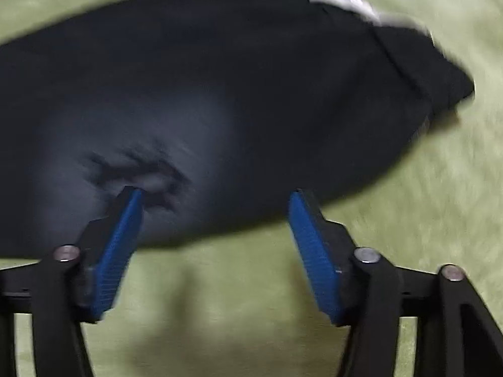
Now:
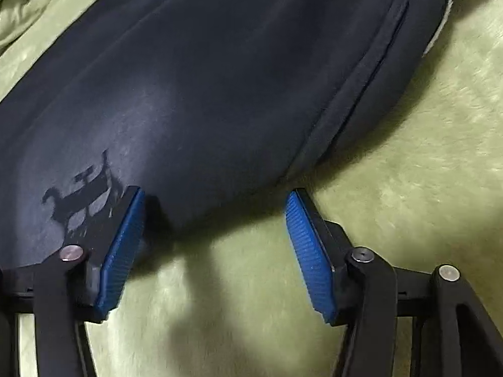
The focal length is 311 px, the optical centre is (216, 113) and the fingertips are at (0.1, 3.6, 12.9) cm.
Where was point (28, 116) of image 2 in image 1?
[45, 71]
